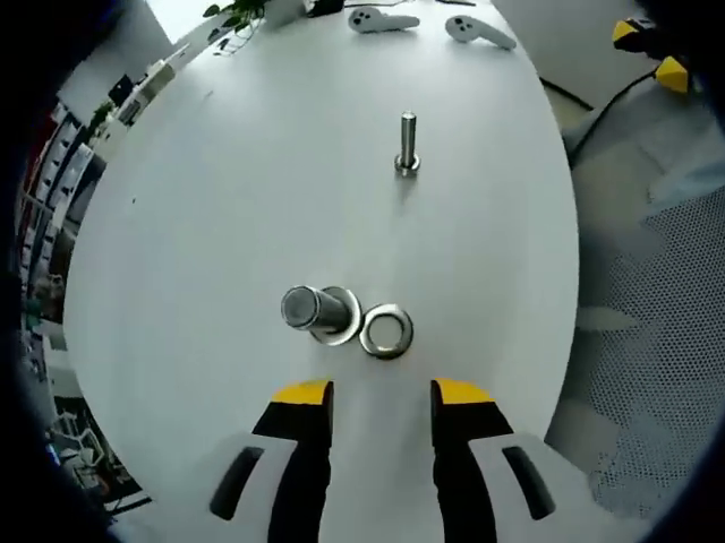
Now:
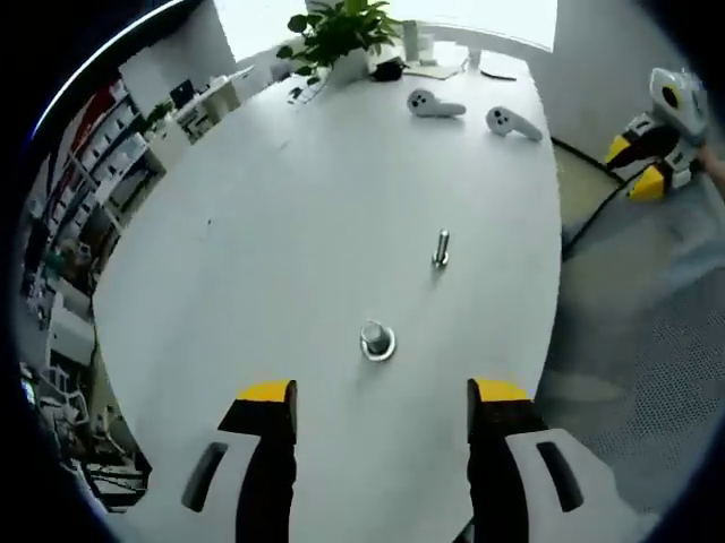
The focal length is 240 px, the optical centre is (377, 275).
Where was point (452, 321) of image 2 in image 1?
[440, 253]
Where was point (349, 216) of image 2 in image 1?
[277, 139]
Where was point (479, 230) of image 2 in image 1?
[457, 129]
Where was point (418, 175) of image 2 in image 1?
[365, 81]
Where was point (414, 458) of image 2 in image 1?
[415, 464]
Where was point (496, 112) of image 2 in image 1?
[457, 20]
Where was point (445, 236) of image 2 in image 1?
[410, 121]
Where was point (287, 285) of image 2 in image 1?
[206, 246]
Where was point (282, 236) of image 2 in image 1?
[200, 187]
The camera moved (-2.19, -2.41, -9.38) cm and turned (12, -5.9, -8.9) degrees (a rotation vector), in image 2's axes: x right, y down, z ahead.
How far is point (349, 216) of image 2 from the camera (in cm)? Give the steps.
In image 1: (277, 139)
Lens distortion: too large to triangulate
Estimated depth ≈ 33.7 cm
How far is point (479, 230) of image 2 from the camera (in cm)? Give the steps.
In image 1: (457, 129)
Lens distortion: too large to triangulate
Estimated depth ≈ 30.2 cm
